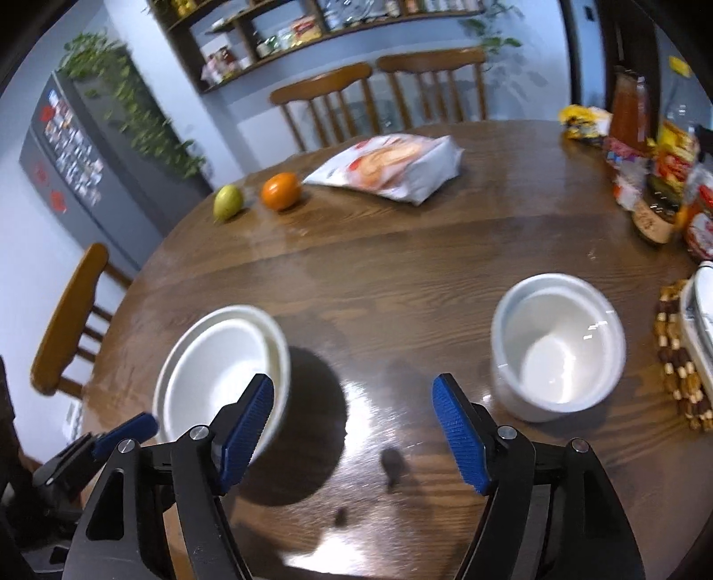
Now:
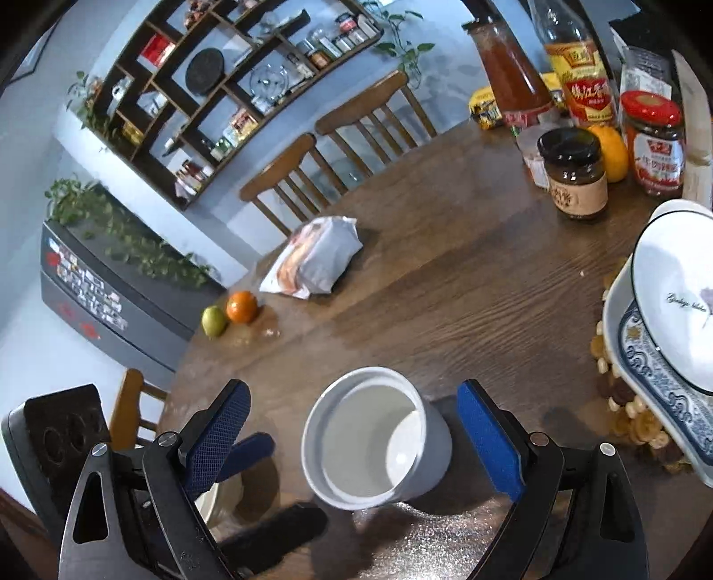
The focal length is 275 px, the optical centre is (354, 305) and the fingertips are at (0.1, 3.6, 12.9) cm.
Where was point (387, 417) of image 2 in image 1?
[526, 334]
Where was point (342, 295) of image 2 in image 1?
[431, 212]
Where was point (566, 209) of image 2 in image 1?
[644, 230]
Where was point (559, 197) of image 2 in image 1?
[644, 220]
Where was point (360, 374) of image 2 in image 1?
[550, 277]
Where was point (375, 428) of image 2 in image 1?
[513, 340]
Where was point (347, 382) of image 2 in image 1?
[535, 282]
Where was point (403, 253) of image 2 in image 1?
[505, 199]
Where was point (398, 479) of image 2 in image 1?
[540, 394]
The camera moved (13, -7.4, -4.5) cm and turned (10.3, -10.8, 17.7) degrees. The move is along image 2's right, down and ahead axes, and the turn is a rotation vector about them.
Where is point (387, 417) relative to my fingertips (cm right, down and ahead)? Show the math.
Match in image 1: (526, 334)
Lens distortion: too large to triangulate
Depth by eye ≈ 18.1 cm
Right of the camera ≈ 2.3 cm
Down from the camera ≈ 7.9 cm
Offset = (right, down, depth) - fingertips = (2.3, 7.9, 18.1) - (0.1, 3.6, 12.9) = (2.2, 4.3, 5.2) cm
Would closing now pinch that exact spot? no
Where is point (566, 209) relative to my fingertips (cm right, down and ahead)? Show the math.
Match in image 1: (644, 230)
Lens distortion: too large to triangulate
Depth by eye ≈ 16.9 cm
Right of the camera ≈ 17.7 cm
Down from the camera ≈ -8.0 cm
Offset = (right, down, depth) - fingertips = (17.7, -8.0, 16.9) - (0.1, 3.6, 12.9) = (17.6, -11.6, 4.0) cm
Would closing now pinch that exact spot? no
